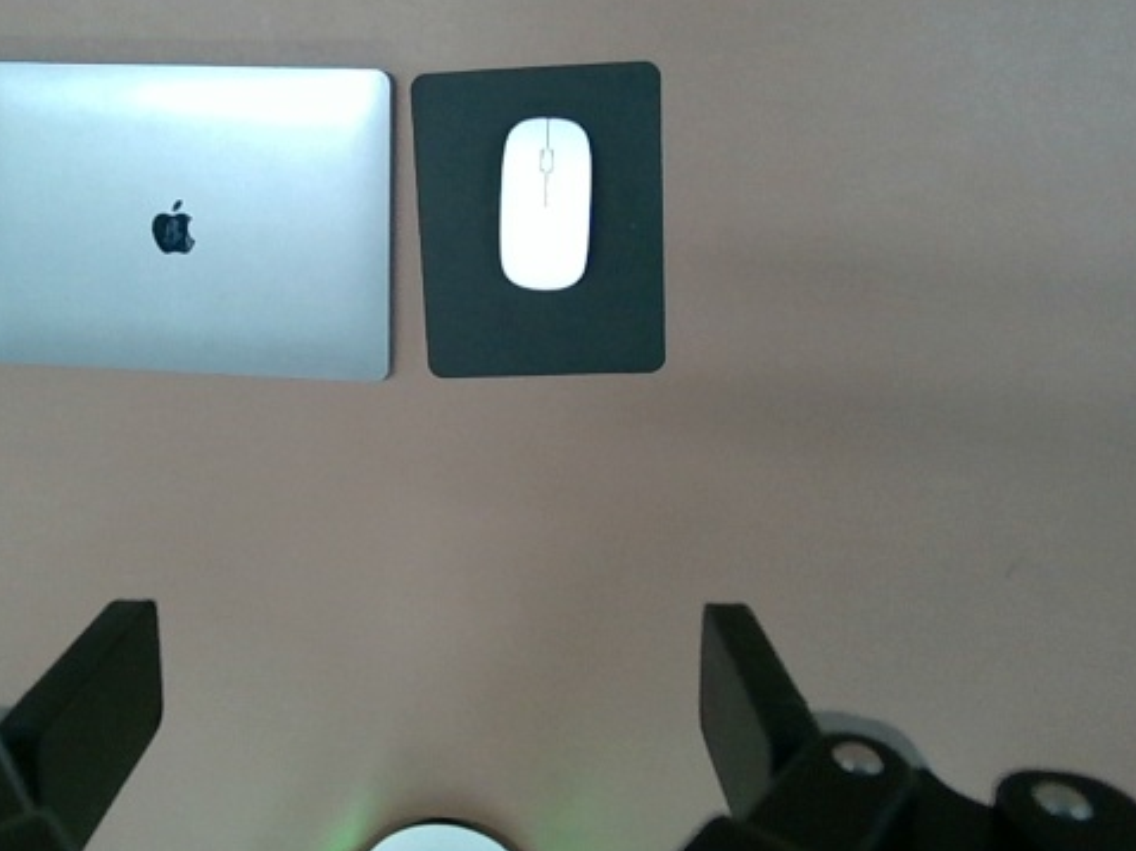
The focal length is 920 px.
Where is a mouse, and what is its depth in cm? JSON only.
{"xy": [545, 160], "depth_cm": 59.5}
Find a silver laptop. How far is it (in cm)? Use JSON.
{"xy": [172, 219], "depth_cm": 63.2}
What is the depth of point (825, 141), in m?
0.597
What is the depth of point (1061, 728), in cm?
66.5
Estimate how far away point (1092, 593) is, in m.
0.644
